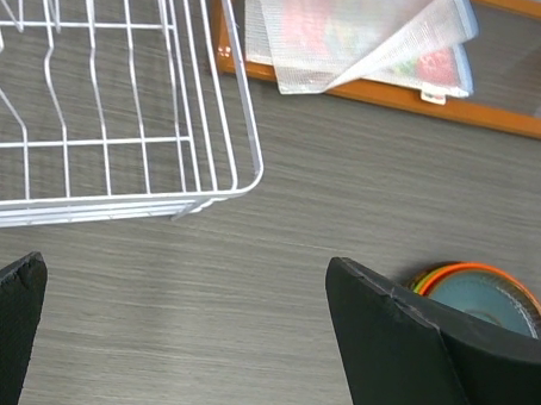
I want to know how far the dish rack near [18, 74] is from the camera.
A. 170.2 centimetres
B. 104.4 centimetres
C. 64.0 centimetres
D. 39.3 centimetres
D
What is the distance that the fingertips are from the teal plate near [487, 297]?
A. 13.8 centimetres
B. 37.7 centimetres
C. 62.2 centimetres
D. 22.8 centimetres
B
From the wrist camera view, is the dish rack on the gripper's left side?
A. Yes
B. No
A
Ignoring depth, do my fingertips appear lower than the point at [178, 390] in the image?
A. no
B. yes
A
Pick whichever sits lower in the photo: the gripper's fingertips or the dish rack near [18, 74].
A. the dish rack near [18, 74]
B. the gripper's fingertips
B
